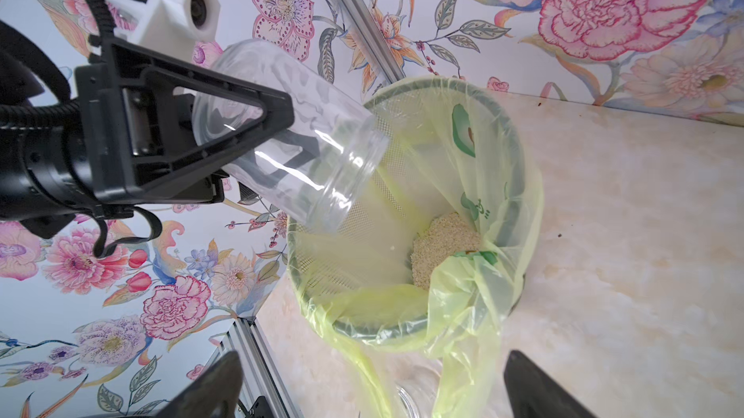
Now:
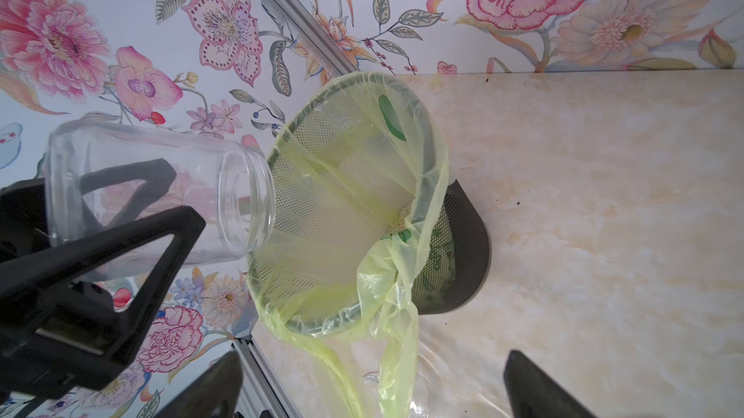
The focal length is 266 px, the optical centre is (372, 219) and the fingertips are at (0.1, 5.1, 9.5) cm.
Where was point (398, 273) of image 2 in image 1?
[480, 297]
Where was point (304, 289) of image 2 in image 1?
[343, 288]
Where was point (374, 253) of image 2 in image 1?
[447, 270]
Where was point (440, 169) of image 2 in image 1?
[536, 196]
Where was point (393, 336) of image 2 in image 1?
[456, 359]
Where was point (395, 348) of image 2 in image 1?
[455, 372]
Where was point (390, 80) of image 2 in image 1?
[475, 91]
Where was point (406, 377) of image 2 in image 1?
[469, 408]
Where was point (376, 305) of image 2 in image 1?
[443, 325]
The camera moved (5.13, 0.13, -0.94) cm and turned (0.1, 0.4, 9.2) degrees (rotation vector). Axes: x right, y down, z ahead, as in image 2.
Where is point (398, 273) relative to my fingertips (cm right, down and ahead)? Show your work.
Match in image 1: (480, 297)
Lens distortion: small
Without the rotation = (480, 297) rotated by (-0.1, -0.4, -9.2) degrees = (489, 279)
Disparity in x = 489 - 398 = 91 px
Pixels from centre = 489 - 372 = 117 px
Depth = (focal length * move right - pixels from centre * move ahead) / disparity = (266 * 5.13 - 117 * (-0.94)) / 91 = (1364.58 - (-109.98)) / 91 = 1474.56 / 91 = 16.2 cm
Right of the camera: about 1.6 cm
Down from the camera: about 3.0 cm
From the fingertips = (right, down, depth) - fingertips = (1.6, 3.0, 16.2) - (0.1, 5.1, 9.5) = (1.5, -2.1, 6.7) cm
If I closed now, would that point be between the fingertips? no
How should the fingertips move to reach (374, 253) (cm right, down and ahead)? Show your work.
Match in image 1: (447, 270)
Lens distortion: small
Without the rotation = (447, 270) rotated by (-0.1, -0.4, -9.2) degrees = (452, 258)
Disparity in x = 452 - 374 = 78 px
Pixels from centre = 452 - 372 = 80 px
Depth = (focal length * move right - pixels from centre * move ahead) / disparity = (266 * 5.13 - 80 * (-0.94)) / 78 = (1364.58 - (-75.2)) / 78 = 1439.78 / 78 = 18.5 cm
Right of the camera: about 0.1 cm
Down from the camera: about 2.2 cm
From the fingertips = (right, down, depth) - fingertips = (0.1, 2.2, 18.5) - (0.1, 5.1, 9.5) = (0.0, -2.9, 9.0) cm
If I closed now, would that point be between the fingertips? no
